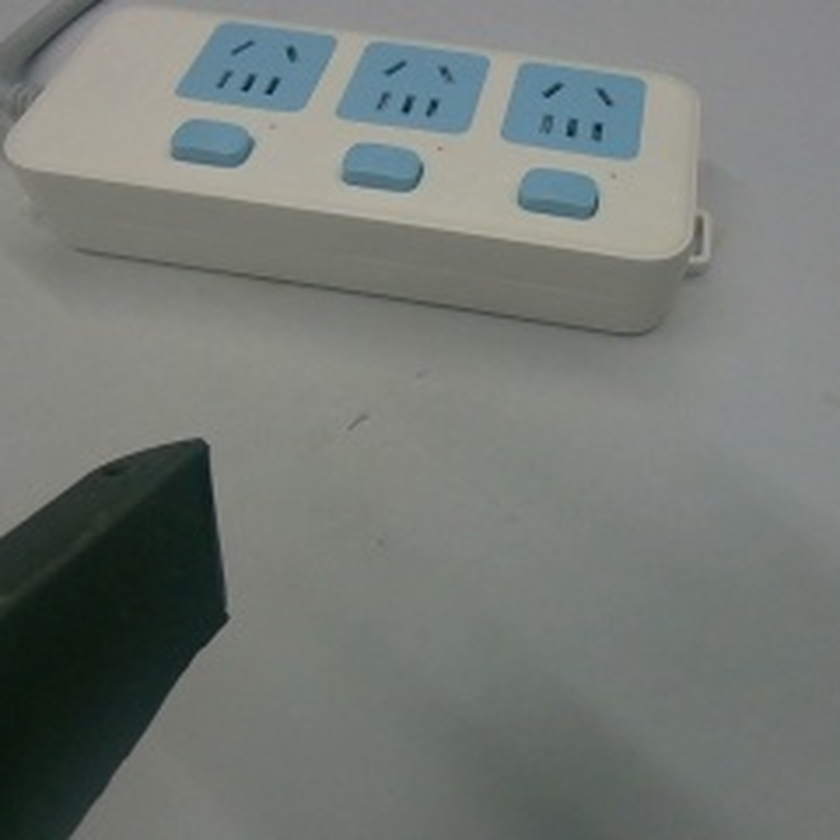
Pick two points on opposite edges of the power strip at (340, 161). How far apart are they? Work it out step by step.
Actual span ≈ 16.7 cm
Edge pixels: (23, 117), (703, 212)
Span in the image = √((703 - 23)² + (212 - 117)²) = 687 px
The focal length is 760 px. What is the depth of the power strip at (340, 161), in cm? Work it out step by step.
Depth = focal length × actual span / span in the image = 760 × 16.7 / 687 = 18.5 cm
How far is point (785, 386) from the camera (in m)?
0.19
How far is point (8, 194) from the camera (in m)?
0.21
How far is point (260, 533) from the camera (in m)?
0.16
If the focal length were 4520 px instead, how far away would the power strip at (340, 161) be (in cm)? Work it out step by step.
Depth = focal length × actual span / span in the image = 4520 × 16.7 / 687 = 109.9 cm
